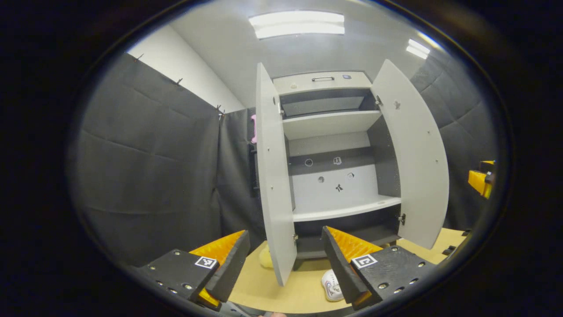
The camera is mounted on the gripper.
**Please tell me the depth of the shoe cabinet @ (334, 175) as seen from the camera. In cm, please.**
74.5 centimeters

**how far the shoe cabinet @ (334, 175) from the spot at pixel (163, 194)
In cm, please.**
106.0 centimeters

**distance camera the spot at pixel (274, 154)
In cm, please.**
42.8 centimeters

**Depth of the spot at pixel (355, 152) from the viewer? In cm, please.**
73.5 centimeters

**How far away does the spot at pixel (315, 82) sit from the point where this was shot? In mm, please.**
615 millimeters

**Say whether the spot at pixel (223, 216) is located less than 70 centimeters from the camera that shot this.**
no

